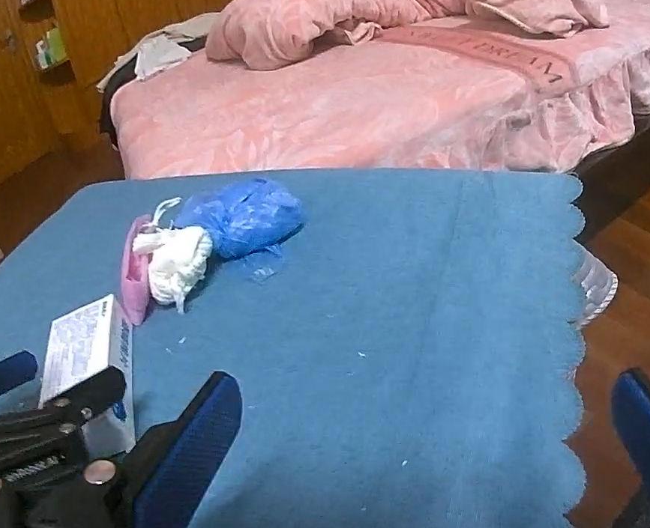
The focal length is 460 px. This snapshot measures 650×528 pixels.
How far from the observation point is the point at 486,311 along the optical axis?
236 mm

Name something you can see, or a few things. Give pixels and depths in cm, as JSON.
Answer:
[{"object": "pink bedspread", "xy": [351, 99], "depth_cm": 68.6}, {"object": "blue tablecloth", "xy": [388, 331], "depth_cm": 24.4}]

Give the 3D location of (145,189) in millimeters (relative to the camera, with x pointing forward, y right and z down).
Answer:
(489, -206, -79)

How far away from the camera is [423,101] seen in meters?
0.631

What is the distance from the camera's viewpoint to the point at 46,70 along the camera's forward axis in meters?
2.490

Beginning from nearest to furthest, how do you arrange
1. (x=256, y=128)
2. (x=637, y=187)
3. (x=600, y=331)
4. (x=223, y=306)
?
(x=223, y=306) < (x=256, y=128) < (x=600, y=331) < (x=637, y=187)

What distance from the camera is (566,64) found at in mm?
690

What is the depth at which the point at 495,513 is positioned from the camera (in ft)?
0.512

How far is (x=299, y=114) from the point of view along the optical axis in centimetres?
68.0

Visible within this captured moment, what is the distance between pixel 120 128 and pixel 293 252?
93.1cm

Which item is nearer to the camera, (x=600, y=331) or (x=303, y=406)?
(x=303, y=406)

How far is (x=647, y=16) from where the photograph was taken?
85.4 centimetres

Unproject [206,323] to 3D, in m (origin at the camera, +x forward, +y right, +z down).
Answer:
(0.287, -0.077, 0.038)

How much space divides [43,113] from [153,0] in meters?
1.142

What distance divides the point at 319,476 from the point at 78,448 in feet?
0.339

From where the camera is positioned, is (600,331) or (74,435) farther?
(600,331)

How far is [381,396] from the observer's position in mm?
213

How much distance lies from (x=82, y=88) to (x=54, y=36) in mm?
428
